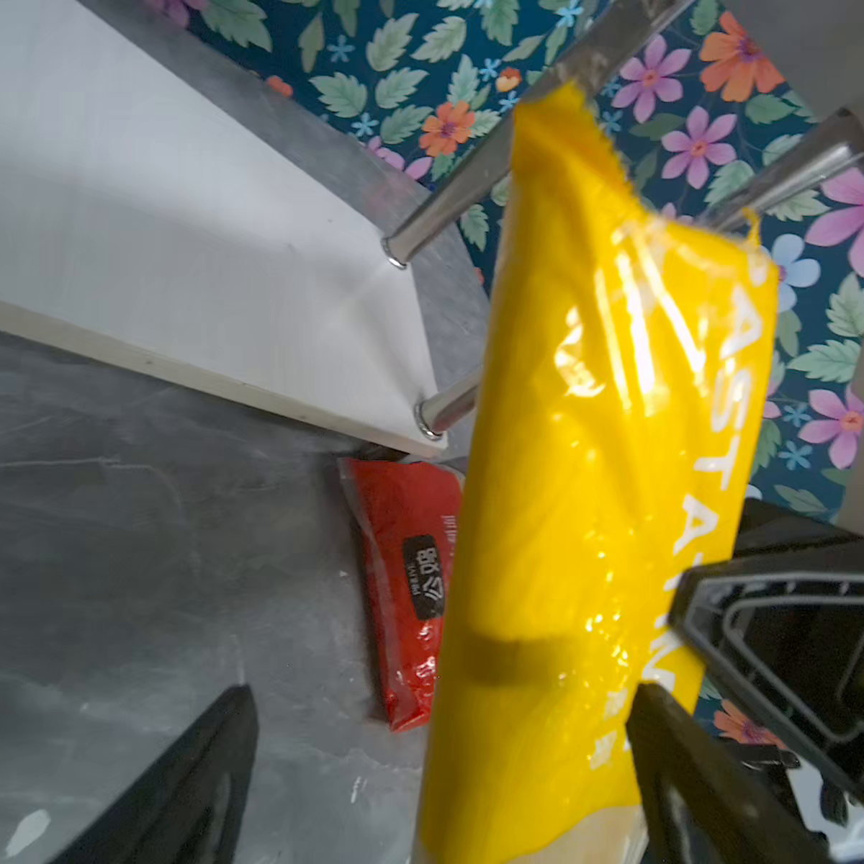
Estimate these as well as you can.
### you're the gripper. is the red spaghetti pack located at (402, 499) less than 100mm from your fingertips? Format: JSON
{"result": false}

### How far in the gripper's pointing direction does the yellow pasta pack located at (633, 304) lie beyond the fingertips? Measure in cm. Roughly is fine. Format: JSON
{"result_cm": 3}

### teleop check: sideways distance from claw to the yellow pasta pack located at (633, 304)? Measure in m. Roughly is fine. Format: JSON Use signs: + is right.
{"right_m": 0.04}

